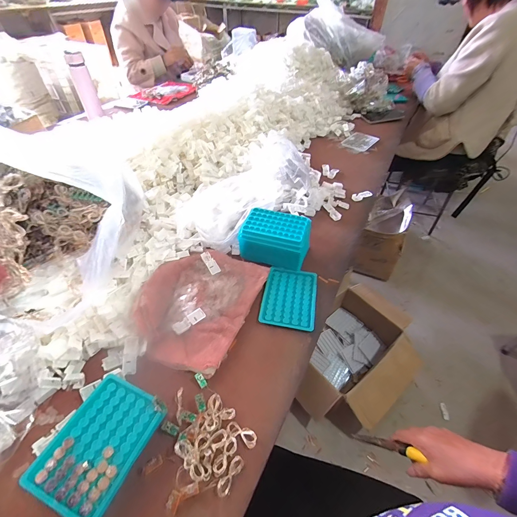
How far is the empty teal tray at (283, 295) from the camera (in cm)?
52.5
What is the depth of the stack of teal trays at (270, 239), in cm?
57.9
